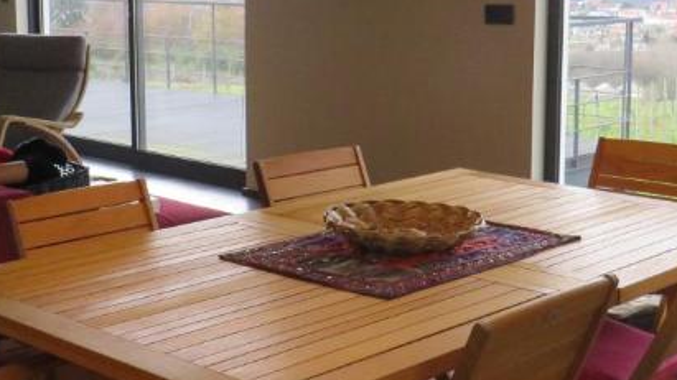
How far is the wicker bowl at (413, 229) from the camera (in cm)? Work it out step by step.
Edges: (324, 215), (483, 224)
Real size ≈ 38.0 cm
Size in the image = √((483 − 324)² + (224 − 215)²) = 159 px
Focal length ≈ 1180 px
Distance from the camera = focal length × real size ÷ size in the image = 1180 × 38.0 ÷ 159 = 282.0 cm
